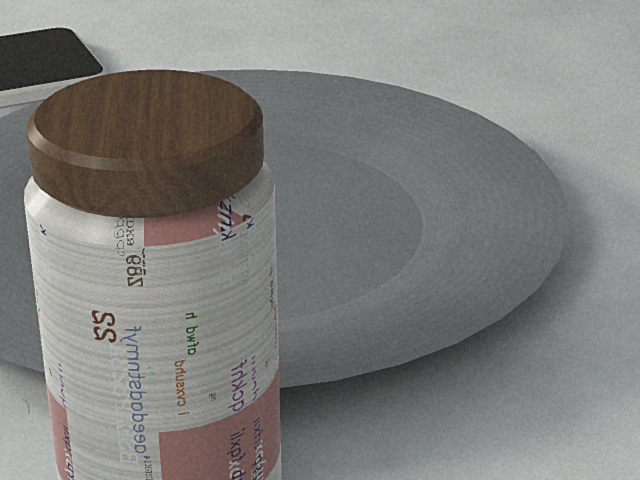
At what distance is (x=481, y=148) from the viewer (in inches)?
22.32

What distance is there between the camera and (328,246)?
515 mm

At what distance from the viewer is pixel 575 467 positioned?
409mm

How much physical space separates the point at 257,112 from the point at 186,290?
47 mm

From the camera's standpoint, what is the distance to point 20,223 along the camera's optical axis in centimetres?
52.7

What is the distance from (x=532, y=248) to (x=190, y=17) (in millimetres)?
305

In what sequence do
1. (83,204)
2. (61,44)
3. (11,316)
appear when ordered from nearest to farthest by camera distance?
(83,204)
(11,316)
(61,44)

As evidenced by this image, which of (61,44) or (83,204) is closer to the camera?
(83,204)

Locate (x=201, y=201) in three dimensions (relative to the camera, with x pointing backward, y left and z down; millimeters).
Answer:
(-323, 27, -9)

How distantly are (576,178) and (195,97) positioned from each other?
26.3cm

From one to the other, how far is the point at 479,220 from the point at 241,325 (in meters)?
0.194

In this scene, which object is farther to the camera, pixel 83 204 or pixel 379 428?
pixel 379 428

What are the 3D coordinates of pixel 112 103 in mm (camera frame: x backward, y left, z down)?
(-343, 50, -33)

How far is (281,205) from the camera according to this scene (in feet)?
1.783

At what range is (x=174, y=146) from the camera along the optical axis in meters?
0.321

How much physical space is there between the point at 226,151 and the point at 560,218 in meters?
0.217

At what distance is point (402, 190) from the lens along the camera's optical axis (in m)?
0.554

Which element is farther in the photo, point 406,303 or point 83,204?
point 406,303

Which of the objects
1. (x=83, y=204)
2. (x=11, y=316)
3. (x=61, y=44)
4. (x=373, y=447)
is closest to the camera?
(x=83, y=204)

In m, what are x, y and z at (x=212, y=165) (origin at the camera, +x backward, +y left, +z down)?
(-0.321, 0.024, -0.017)

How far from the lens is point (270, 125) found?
0.601m

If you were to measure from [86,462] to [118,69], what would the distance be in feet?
1.137

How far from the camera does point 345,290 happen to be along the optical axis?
1.602 ft
